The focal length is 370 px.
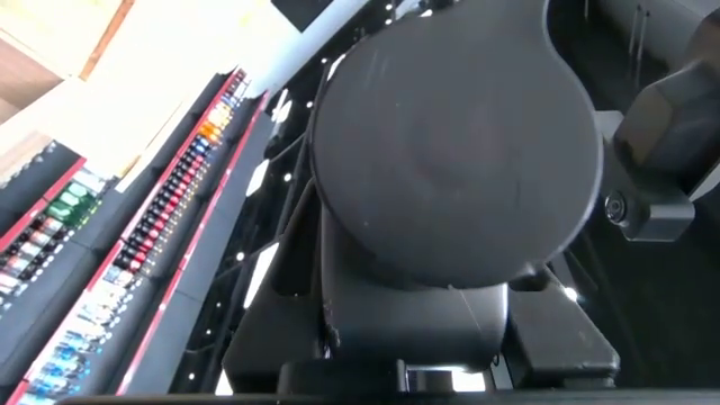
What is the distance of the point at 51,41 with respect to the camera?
2.234ft

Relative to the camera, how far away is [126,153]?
33.96 inches

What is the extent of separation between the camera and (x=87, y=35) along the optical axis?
0.669 metres

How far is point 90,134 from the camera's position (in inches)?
32.75

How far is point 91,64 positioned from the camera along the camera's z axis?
27.95 inches

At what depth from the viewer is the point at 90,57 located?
0.698m
